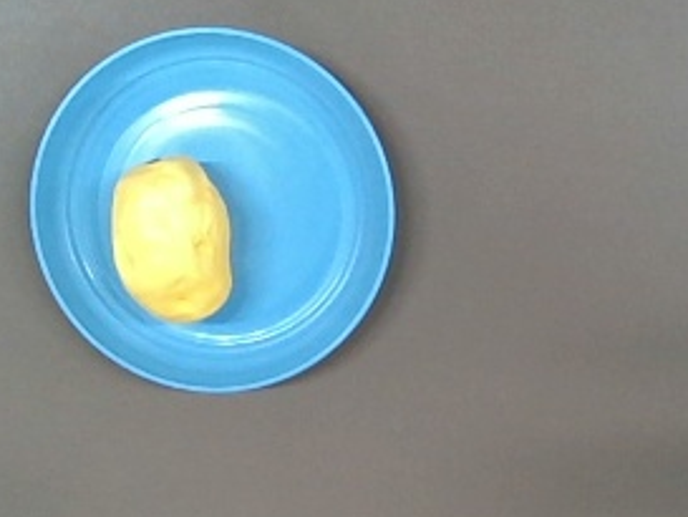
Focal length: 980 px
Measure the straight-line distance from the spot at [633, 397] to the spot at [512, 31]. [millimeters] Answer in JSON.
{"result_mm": 219}
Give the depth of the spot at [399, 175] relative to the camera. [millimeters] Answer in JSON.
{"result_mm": 549}
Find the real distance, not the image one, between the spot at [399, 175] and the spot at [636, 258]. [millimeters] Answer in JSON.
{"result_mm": 142}
